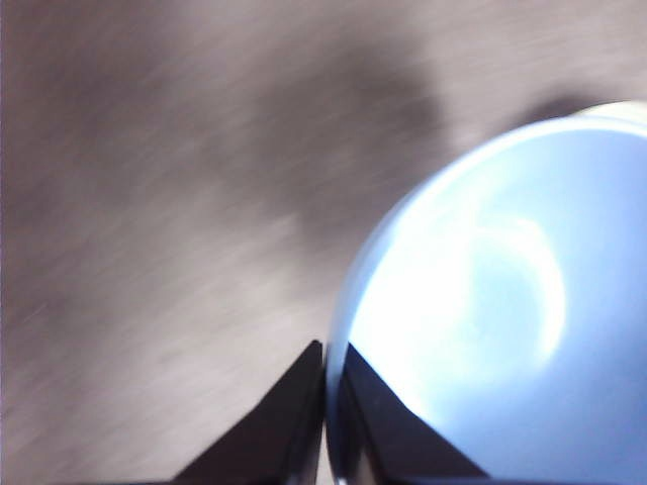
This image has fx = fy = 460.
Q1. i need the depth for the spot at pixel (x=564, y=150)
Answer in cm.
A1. About 13.3cm

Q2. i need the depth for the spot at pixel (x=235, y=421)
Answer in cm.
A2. About 24.2cm

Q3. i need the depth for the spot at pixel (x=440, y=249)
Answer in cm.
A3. About 16.6cm

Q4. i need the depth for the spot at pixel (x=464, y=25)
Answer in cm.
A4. About 28.6cm

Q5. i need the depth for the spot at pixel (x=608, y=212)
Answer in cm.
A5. About 15.4cm

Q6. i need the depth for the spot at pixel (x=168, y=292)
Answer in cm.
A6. About 23.2cm

